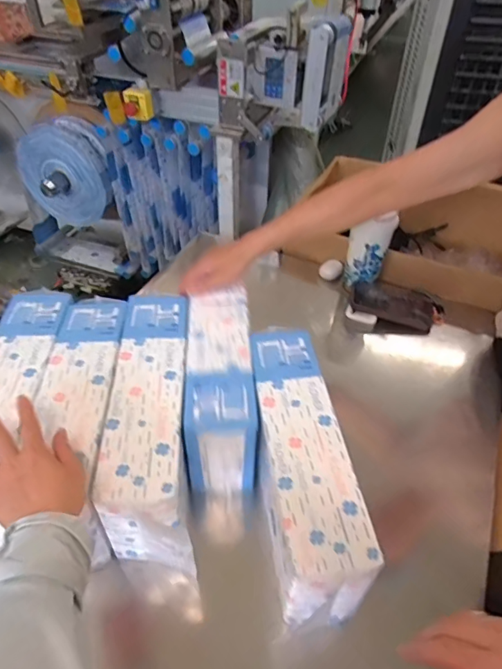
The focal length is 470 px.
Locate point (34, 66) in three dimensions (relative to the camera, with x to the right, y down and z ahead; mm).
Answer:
(-624, -776, 1350)

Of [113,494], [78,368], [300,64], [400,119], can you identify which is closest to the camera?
[113,494]

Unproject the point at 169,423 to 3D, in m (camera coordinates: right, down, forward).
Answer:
(-0.097, 0.106, 0.555)

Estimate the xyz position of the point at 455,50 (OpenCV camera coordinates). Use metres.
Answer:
(0.552, -0.768, 1.261)

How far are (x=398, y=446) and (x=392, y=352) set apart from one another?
220mm

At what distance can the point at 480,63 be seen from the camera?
127.6 centimetres

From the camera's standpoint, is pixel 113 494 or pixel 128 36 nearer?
pixel 113 494

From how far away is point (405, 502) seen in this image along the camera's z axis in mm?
1032

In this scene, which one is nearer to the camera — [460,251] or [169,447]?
[169,447]

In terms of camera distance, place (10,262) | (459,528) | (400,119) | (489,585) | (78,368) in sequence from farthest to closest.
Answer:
(10,262)
(400,119)
(459,528)
(489,585)
(78,368)

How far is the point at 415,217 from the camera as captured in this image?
1.303 meters

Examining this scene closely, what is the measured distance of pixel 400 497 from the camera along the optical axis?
1038 mm

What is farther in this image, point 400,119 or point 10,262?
point 10,262

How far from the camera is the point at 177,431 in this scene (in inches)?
21.64

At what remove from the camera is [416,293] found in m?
0.959

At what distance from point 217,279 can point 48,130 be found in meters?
1.201

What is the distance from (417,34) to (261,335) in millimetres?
1200

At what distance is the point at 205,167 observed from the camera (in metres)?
1.445

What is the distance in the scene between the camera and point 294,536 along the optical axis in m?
0.461

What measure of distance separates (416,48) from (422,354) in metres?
0.989

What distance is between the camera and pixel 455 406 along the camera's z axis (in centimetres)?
92.9

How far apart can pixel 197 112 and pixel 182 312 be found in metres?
0.841

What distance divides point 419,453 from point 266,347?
548 millimetres
